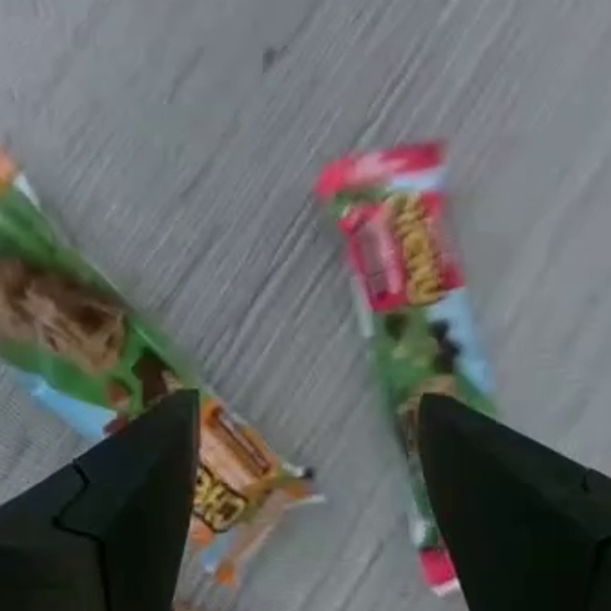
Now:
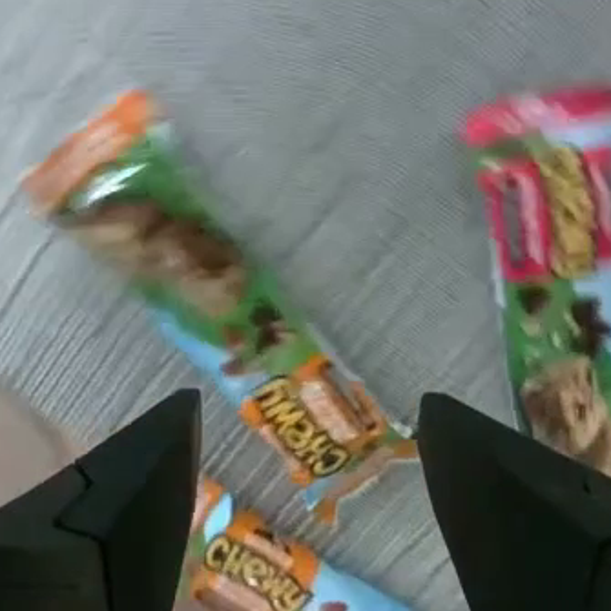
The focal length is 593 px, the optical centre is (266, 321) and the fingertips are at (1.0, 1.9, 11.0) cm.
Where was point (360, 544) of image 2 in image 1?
[260, 605]
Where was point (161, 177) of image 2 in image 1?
[26, 231]
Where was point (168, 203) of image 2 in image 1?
[37, 256]
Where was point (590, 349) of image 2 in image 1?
[448, 367]
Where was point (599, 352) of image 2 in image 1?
[455, 370]
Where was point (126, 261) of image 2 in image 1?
out of view
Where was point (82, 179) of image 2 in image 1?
out of view
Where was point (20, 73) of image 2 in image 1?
out of view
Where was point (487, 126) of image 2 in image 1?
[337, 179]
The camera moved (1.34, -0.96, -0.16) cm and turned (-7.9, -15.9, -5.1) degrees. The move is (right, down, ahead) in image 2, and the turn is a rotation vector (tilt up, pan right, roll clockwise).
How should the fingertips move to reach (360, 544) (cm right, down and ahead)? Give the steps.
In image 1: (260, 605)
Lens distortion: small
Corrected for the turn = (260, 605) rotated by (7.9, 15.9, 5.1) degrees = (403, 522)
Shift in x = 403 − 360 = 43 px
Pixels from centre = 403 − 266 = 137 px
Depth = (focal length × move right − pixels from centre × move ahead) ÷ shift = (593 × 1.34 − 137 × (-0.16)) ÷ 43 = (794.62 − (-21.92)) ÷ 43 = 816.54 ÷ 43 = 19.0 cm
Right of the camera = (x − centre x) × depth ÷ focal length = (360 − 266) × 19.0 ÷ 593 = 3.0 cm
Down from the camera = (y − centre y) × depth ÷ focal length = (544 − 321) × 19.0 ÷ 593 = 7.1 cm
Offset = (right, down, depth) − fingertips = (3.0, 7.1, 19.0) − (1.0, 1.9, 11.0) = (2.0, 5.2, 8.0) cm
Between the fingers? no
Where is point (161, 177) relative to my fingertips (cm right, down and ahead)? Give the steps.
In image 1: (26, 231)
Lens distortion: small
Corrected for the turn = (26, 231) rotated by (7.9, 15.9, 5.1) degrees = (210, 140)
Shift in x = 210 − 161 = 49 px
Pixels from centre = 210 − 266 = -56 px
Depth = (focal length × move right − pixels from centre × move ahead) ÷ shift = (593 × 1.34 − (-56) × (-0.16)) ÷ 49 = (794.62 − 8.96) ÷ 49 = 785.66 ÷ 49 = 16.0 cm
Right of the camera = (x − centre x) × depth ÷ focal length = (161 − 266) × 16.0 ÷ 593 = -2.8 cm
Down from the camera = (y − centre y) × depth ÷ focal length = (177 − 321) × 16.0 ÷ 593 = -3.9 cm
Offset = (right, down, depth) − fingertips = (-2.8, -3.9, 16.0) − (1.0, 1.9, 11.0) = (-3.8, -5.8, 5.0) cm
Between the fingers? no
